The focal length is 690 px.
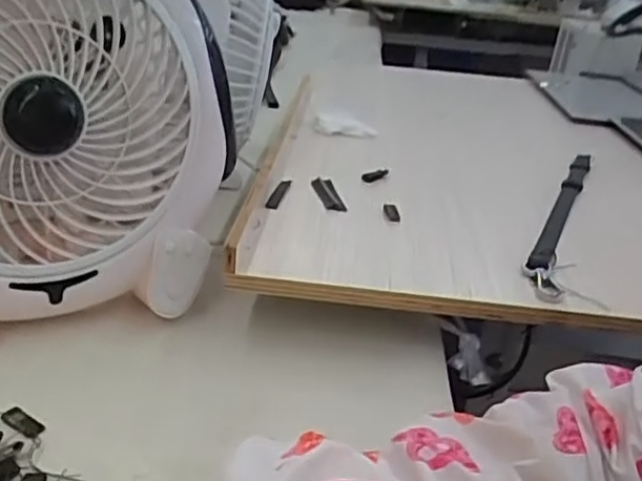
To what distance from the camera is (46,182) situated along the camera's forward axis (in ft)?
1.25

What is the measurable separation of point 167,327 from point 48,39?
19.0 centimetres

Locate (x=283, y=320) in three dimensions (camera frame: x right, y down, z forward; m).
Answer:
(-0.024, 0.051, 0.434)

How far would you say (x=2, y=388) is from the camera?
0.37 metres

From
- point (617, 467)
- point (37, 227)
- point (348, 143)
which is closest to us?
point (617, 467)

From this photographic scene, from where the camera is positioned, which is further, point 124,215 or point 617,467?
point 124,215

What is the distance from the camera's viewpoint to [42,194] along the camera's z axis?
38.1cm

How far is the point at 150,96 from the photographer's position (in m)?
0.50

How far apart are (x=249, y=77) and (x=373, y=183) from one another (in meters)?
0.14

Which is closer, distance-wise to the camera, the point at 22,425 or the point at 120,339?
the point at 22,425

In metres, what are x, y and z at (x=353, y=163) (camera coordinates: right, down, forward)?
(0.036, -0.086, 0.766)

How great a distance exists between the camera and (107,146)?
0.40m

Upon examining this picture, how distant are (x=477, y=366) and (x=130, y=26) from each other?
30.9 centimetres

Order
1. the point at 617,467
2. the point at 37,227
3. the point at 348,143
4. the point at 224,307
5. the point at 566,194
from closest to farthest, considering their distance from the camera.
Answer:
the point at 617,467
the point at 37,227
the point at 224,307
the point at 566,194
the point at 348,143

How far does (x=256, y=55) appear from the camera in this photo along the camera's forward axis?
23.49 inches

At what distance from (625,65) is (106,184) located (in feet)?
3.77

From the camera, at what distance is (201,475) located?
0.33 m

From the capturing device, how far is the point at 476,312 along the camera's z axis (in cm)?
41.8

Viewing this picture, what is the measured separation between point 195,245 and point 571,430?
0.26 metres

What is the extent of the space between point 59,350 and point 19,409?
0.174 ft

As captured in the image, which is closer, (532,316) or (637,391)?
(637,391)

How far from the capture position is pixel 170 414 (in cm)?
37.1

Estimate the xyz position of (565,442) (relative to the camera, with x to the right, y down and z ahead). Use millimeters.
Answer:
(97, 80, 277)
